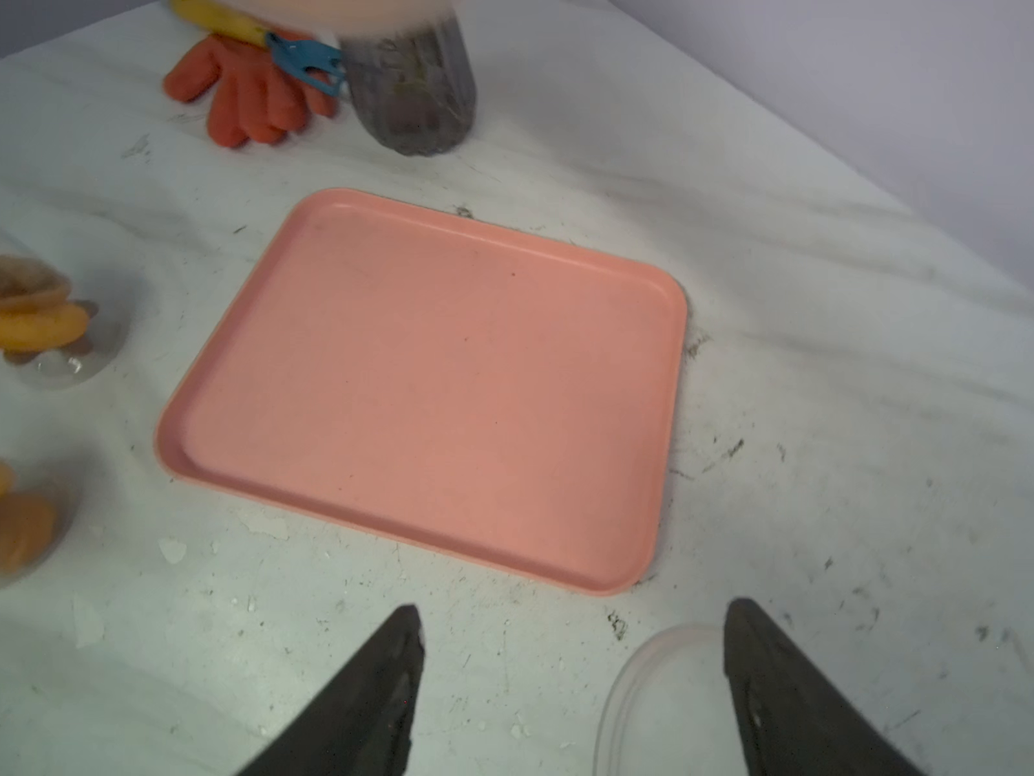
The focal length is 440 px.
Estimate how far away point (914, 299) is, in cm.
36.1
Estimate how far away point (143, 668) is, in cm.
22.6
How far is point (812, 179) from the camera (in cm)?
40.8
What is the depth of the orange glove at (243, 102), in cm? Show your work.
Real size ≈ 8.7 cm
Edge pixels: (215, 142), (272, 63)
Apparent size = √((272 - 215)² + (142 - 63)²) = 97 px
Depth = focal length · real size / apparent size = 440 · 8.7 / 97 = 39.5 cm
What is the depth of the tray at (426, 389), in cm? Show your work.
Real size ≈ 31.0 cm
Edge pixels: (222, 319), (668, 443)
Apparent size = √((668 - 222)² + (443 - 319)²) = 463 px
Depth = focal length · real size / apparent size = 440 · 31.0 / 463 = 29.5 cm
